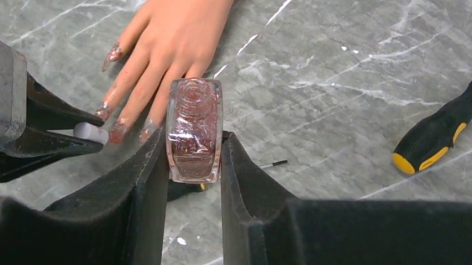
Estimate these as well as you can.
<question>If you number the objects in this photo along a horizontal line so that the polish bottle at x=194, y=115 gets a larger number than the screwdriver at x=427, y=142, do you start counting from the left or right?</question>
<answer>right</answer>
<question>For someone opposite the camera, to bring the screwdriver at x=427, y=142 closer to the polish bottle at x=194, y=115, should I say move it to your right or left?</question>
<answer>right</answer>
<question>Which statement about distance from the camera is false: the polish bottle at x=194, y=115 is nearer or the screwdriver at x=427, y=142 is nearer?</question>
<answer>the screwdriver is nearer</answer>
